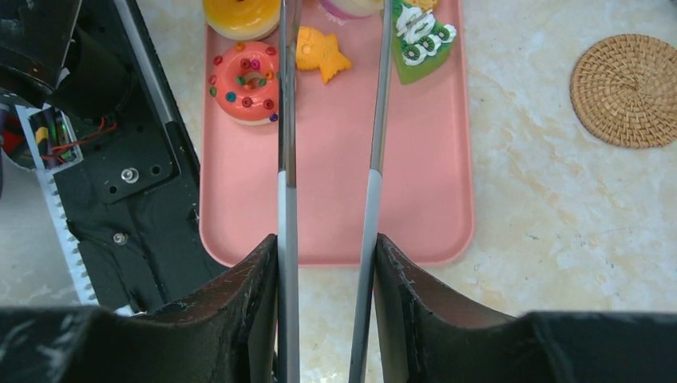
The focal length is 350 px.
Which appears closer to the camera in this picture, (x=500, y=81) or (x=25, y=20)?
(x=25, y=20)

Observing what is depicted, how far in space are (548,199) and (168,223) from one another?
1.046 ft

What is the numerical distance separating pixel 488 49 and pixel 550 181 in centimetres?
12.5

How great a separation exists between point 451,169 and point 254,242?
0.174 m

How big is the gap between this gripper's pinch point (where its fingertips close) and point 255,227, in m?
0.154

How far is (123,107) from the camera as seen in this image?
0.956 feet

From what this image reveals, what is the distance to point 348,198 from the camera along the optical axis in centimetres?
28.8

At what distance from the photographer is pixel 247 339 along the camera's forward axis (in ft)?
0.287

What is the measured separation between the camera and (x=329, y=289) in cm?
28.3

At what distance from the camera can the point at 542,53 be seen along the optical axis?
11.61 inches

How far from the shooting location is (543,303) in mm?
274

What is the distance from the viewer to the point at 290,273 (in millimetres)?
127

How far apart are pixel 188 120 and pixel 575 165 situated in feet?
1.089

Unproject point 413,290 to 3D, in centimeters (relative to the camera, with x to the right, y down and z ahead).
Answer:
(1.9, 2.5, 8.9)

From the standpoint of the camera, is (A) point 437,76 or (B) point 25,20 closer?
(B) point 25,20

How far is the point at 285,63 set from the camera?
0.511 ft

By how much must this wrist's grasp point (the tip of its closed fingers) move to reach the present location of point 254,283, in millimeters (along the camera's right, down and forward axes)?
(-19, 4, -54)

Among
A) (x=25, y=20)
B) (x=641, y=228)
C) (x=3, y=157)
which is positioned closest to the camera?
(x=25, y=20)

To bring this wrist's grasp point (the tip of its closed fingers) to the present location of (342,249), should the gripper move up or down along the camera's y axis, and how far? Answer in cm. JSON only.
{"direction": "down", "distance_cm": 2.5}

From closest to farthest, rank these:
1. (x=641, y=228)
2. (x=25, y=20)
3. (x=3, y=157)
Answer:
(x=25, y=20), (x=641, y=228), (x=3, y=157)

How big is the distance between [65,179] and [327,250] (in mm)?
236

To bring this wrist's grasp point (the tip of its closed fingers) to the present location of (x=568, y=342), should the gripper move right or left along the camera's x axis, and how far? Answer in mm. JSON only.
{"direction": "right", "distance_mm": 27}

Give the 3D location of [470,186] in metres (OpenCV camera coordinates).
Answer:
(0.105, -0.006, 0.276)

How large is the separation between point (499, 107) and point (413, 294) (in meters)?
0.257

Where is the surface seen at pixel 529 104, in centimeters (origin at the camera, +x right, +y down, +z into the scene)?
(16.2, -7.6, 29.1)

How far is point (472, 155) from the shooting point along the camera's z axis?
0.289 metres
